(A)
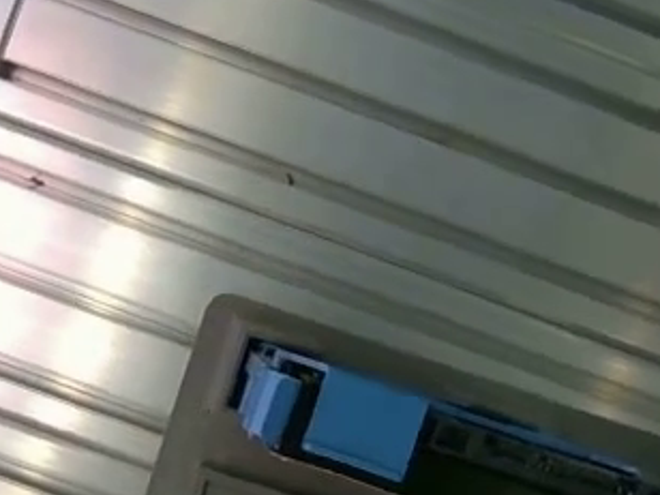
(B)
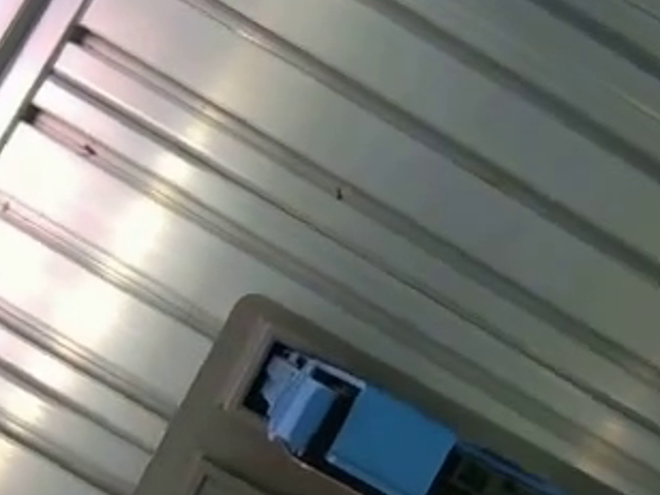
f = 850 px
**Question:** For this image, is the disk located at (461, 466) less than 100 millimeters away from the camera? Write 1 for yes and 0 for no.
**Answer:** 0

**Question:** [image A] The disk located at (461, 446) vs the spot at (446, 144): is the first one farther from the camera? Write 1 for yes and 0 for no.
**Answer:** 0

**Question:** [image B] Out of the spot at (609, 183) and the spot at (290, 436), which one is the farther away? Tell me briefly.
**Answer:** Looks like the spot at (609, 183).

